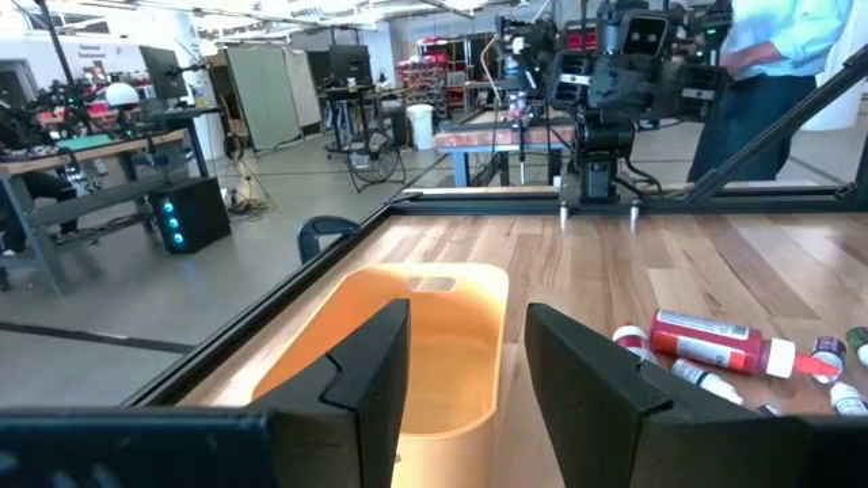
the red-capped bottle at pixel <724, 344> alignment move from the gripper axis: right by 21.2 cm and down by 12.9 cm
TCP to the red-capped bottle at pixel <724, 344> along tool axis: 19.7 cm
